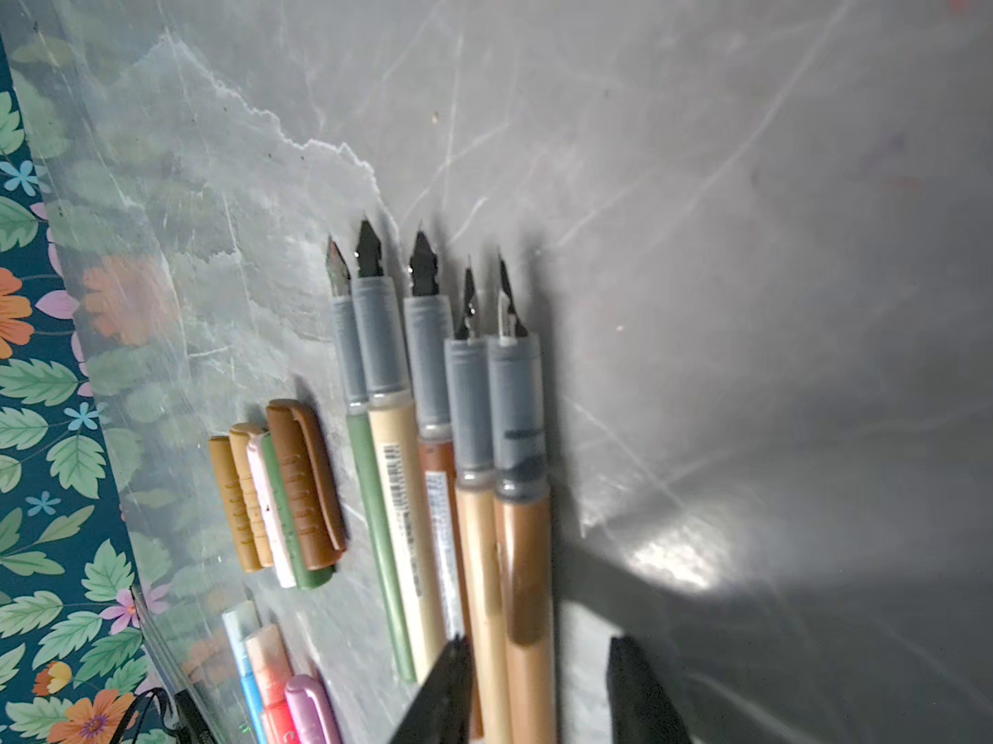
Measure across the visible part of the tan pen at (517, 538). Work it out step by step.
Actual size ≈ 1.1 cm
Edge pixels: (498, 539), (550, 537)
Size in pixels = √((550 - 498)² + (539 - 537)²) = 52 px
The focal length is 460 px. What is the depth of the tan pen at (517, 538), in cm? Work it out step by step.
Distance from the camera = focal length × actual size / size in pixels = 460 × 1.1 / 52 = 9.7 cm
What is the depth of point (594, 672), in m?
0.10
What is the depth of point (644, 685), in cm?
7.8
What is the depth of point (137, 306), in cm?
30.9
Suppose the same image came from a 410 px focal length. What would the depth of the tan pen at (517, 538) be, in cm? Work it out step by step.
Distance from the camera = focal length × actual size / size in pixels = 410 × 1.1 / 52 = 8.7 cm
